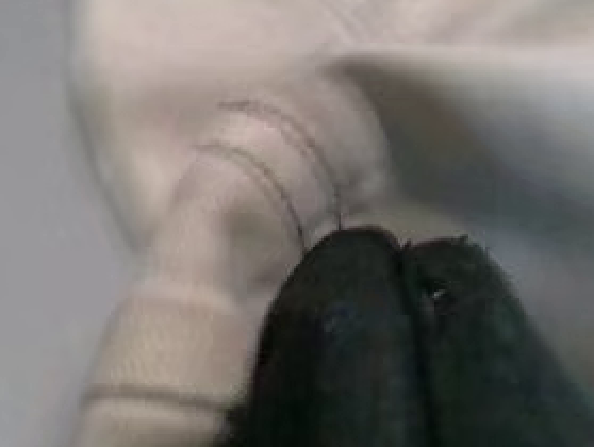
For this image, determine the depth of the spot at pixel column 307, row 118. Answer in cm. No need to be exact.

11 cm

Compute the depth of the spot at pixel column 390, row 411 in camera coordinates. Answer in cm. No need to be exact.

6 cm

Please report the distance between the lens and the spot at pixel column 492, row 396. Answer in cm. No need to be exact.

6 cm

